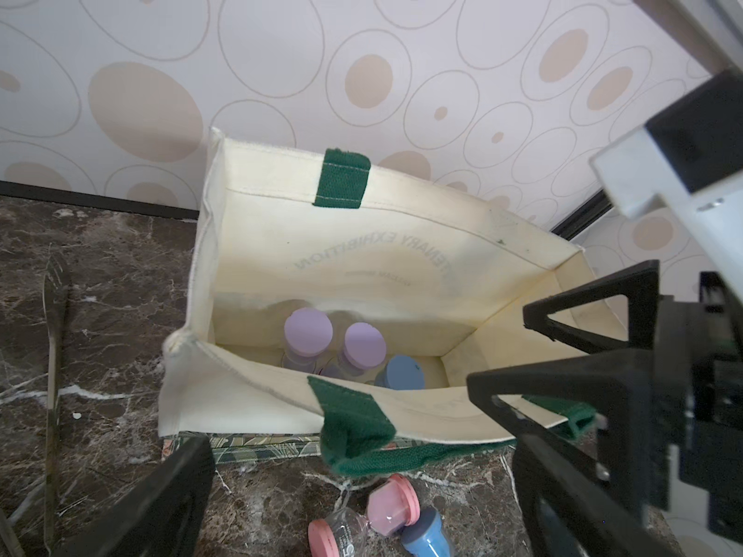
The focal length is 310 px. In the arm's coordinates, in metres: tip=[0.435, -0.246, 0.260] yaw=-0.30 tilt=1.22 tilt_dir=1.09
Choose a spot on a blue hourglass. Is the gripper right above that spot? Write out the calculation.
Blue hourglass: at (406, 373)
Where the gripper would land: (235, 525)
Error right in the picture ~ 0.116 m
Error up in the picture ~ 0.107 m
Picture right, in the arm's axes = (cos(yaw), sin(yaw)) = (cos(-0.30), sin(-0.30)) = (0.955, -0.296)
Picture up, in the arm's axes = (-sin(yaw), cos(yaw)) = (0.296, 0.955)
Move = error right * picture right + error up * picture up = 0.116 * (0.955, -0.296) + 0.107 * (0.296, 0.955) = (0.142, 0.068) m
Target = tip + move = (0.435, -0.246) + (0.142, 0.068) = (0.577, -0.178) m
Distance to move = sqrt(0.142**2 + 0.068**2) = 0.157 m
Lined up (within 0.02 m)? 0.157 >= 0.02, so no
